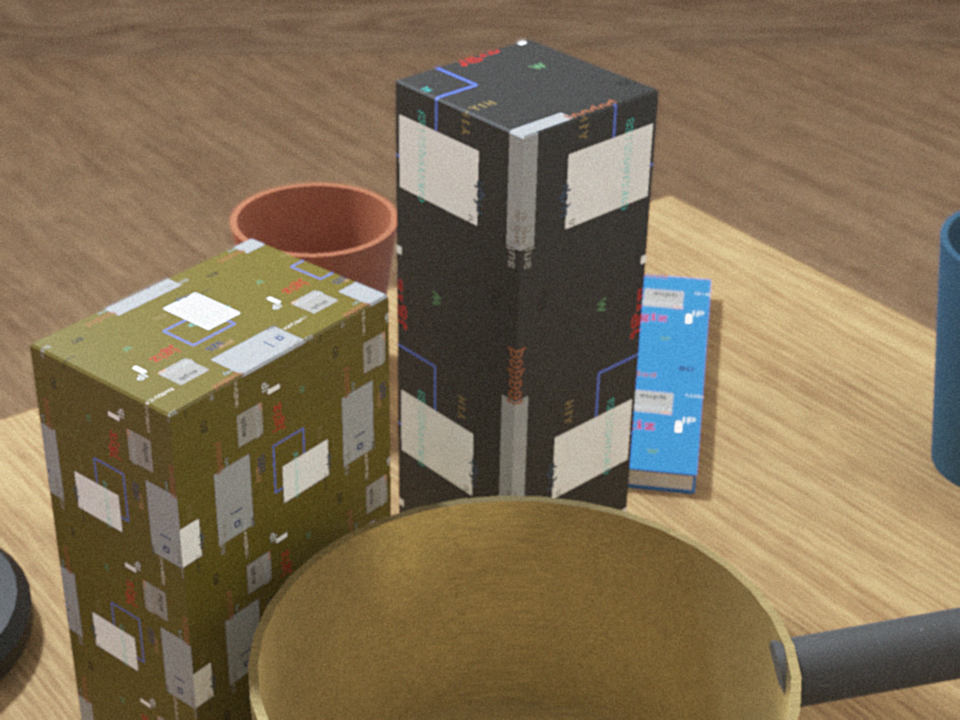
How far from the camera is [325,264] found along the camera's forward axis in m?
0.773

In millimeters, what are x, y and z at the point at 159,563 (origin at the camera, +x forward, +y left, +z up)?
(540, 103, -65)

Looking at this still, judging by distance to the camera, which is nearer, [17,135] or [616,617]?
[616,617]

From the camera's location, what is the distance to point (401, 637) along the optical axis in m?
0.607

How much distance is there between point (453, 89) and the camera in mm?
602

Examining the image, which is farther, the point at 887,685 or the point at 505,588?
the point at 505,588

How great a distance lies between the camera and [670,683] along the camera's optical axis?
1.979ft

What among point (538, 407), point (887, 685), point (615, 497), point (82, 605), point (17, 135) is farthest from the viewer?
point (17, 135)

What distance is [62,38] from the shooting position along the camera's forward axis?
3.753 meters

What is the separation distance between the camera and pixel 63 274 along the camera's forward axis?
2894 mm

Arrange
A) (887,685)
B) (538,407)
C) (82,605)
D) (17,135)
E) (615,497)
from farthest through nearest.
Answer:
(17,135) > (615,497) > (538,407) > (82,605) > (887,685)

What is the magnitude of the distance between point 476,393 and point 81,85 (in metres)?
3.177

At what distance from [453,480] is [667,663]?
0.120m

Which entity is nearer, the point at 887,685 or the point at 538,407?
the point at 887,685

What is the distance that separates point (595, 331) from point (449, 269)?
61 mm

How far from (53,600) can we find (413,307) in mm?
194

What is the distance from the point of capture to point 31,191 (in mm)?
3176

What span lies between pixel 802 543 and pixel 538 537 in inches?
7.03

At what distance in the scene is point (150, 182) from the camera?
10.562 feet

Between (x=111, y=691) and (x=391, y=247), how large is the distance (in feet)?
0.922

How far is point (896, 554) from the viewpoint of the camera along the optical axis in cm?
72.6

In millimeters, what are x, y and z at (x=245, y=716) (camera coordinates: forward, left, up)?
(587, 82, -124)

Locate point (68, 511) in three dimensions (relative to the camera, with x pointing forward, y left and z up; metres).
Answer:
(0.564, 0.138, -0.051)
